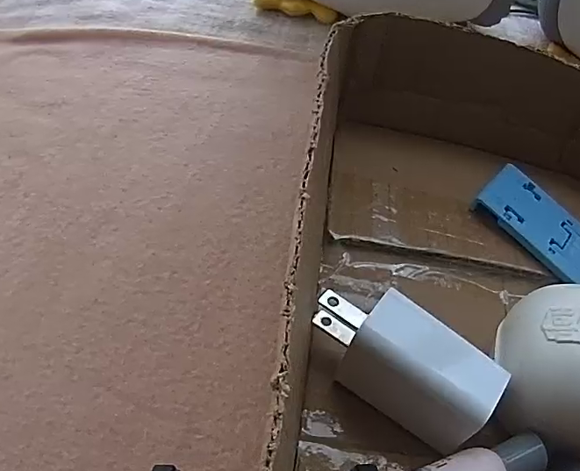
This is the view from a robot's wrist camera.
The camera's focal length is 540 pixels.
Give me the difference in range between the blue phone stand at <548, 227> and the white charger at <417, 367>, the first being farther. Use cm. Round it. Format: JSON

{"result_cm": 7}

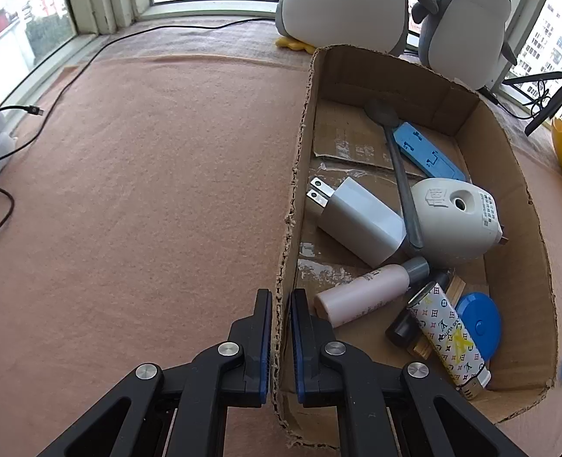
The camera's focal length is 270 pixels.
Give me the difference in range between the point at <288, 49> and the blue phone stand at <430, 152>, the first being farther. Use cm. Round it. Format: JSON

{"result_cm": 9}

